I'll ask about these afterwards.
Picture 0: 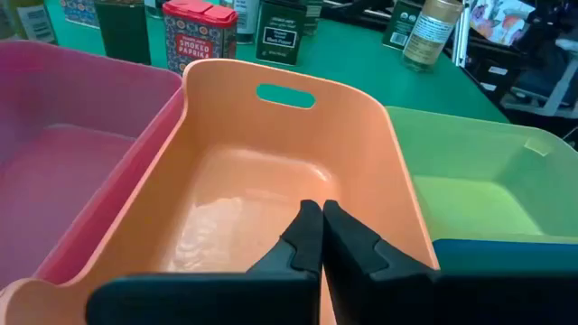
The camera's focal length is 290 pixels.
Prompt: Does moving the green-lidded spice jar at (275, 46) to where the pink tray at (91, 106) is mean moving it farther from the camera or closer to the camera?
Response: closer

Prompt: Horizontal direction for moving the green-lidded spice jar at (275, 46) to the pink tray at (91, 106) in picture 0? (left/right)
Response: left

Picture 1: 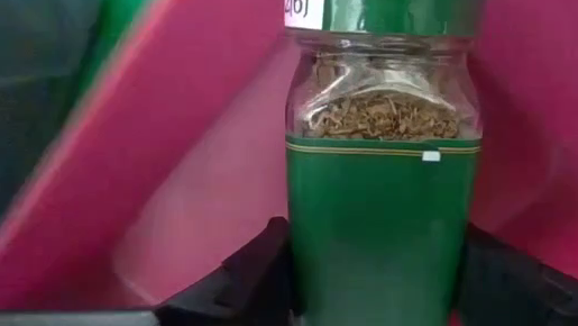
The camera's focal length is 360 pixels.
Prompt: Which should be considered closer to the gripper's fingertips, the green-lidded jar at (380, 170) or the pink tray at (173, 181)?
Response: the green-lidded jar

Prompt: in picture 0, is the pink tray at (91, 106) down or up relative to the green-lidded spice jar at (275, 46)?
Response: down

